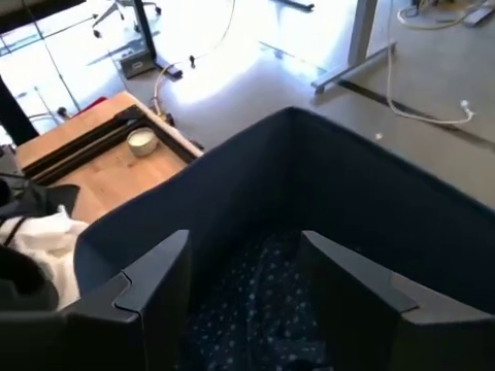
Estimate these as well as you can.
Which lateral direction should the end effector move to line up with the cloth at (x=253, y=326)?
Right
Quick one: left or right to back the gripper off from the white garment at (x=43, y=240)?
Right
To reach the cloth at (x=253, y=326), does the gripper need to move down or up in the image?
Down
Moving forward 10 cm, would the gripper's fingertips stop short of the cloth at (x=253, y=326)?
Yes
